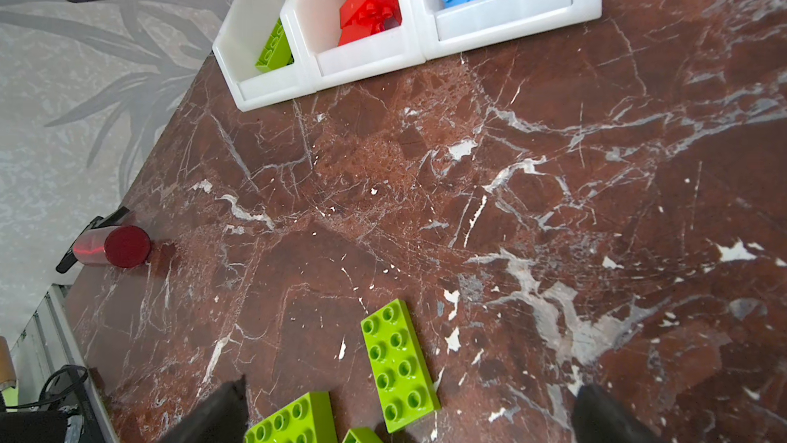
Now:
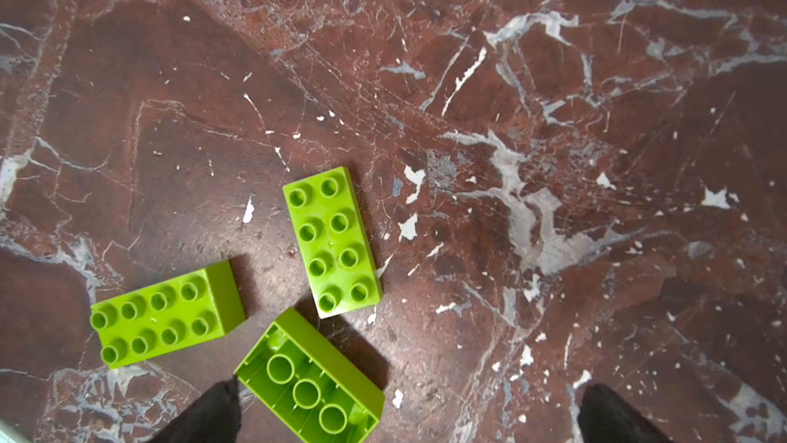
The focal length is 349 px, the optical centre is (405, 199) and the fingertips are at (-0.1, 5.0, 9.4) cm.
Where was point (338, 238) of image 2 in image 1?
[397, 354]
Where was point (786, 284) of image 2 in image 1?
out of view
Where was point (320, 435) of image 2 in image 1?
out of view
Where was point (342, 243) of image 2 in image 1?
[399, 358]
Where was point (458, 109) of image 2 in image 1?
[475, 239]
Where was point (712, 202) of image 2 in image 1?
[732, 256]
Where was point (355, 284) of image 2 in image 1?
[410, 391]
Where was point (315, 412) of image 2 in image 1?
out of view
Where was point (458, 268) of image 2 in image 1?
[500, 371]
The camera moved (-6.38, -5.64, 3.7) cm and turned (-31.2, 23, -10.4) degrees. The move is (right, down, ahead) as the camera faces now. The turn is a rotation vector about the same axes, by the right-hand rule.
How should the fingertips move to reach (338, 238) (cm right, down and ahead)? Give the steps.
Match in image 1: (397, 354)
Lens distortion: small
Without the rotation = (397, 354) rotated by (31.2, -23, 10.4) degrees = (240, 141)
Parallax in x = 240 − 338 = -98 px
Pixels from centre = 240 − 405 = -165 px
Depth = (focal length × move right − pixels from centre × move ahead) ÷ parallax = (349 × (-6.38) − (-165) × 3.7) ÷ (-98) = (-2226.62 − (-610.5)) ÷ (-98) = -1616.12 ÷ (-98) = 16.5 cm
Right of the camera = (x − centre x) × depth ÷ focal length = (338 − 405) × 16.5 ÷ 349 = -3.2 cm
Down from the camera = (y − centre y) × depth ÷ focal length = (238 − 199) × 16.5 ÷ 349 = 1.8 cm
Offset = (right, down, depth) − fingertips = (-3.2, 1.8, 16.5) − (-0.1, 5.0, 9.4) = (-3.1, -3.2, 7.1) cm
If I closed now, would that point be between the fingertips? no
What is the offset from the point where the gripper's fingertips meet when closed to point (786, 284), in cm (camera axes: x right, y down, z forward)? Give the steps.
Match in image 1: out of view, so can't triangulate
Estimated depth ≈ 15.9 cm
Right of the camera ≈ 17.5 cm
Down from the camera ≈ 3.6 cm
Offset = (right, down, depth) − fingertips = (17.5, 3.6, 15.9) − (-0.1, 5.0, 9.4) = (17.6, -1.4, 6.5) cm
If I closed now, would that point be between the fingertips? no
